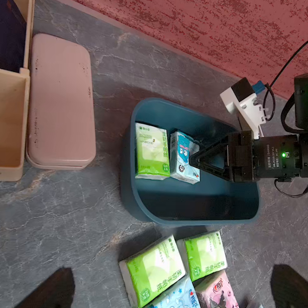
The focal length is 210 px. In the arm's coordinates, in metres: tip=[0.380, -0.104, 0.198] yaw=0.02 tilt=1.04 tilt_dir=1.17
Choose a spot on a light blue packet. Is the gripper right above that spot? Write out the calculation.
Light blue packet: at (180, 148)
Spot straight below the gripper: (78, 268)
Offset right in the image ≈ 0.118 m
Offset up in the image ≈ 0.162 m
Image right, in the arm's axes = (cos(yaw), sin(yaw)) = (cos(0.02), sin(0.02)) = (1.000, 0.020)
Image up, in the arm's axes = (-sin(yaw), cos(yaw)) = (-0.020, 1.000)
Move = offset right × image right + offset up × image up = 0.118 × (1.000, 0.020) + 0.162 × (-0.020, 1.000) = (0.115, 0.164) m
Goal = tip + move = (0.380, -0.104) + (0.115, 0.164) = (0.495, 0.060) m
Length of the move = √(0.115² + 0.164²) = 0.200 m
Lined up (within 0.02 m)? 0.200 ≥ 0.02, so no
